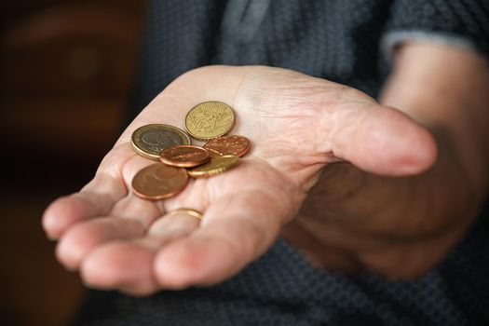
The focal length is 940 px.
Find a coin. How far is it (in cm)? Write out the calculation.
Position in the image: (157, 140)
Edge pixels: (130, 142), (187, 135)
Apparent size = √((187 − 130)² + (142 − 135)²) = 57 px
Actual size ≈ 2.3 cm
Distance = focal length × actual size ÷ apparent size = 940 × 2.3 ÷ 57 = 37.9 cm
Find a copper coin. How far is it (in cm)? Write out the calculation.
Position in the image: (159, 182)
Edge pixels: (132, 186), (187, 177)
Apparent size = √((187 − 132)² + (186 − 177)²) = 56 px
Actual size ≈ 2.1 cm
Distance = focal length × actual size ÷ apparent size = 940 × 2.1 ÷ 56 = 35.2 cm
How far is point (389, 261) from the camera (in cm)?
45.6
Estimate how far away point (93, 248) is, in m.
0.306
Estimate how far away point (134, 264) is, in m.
0.299
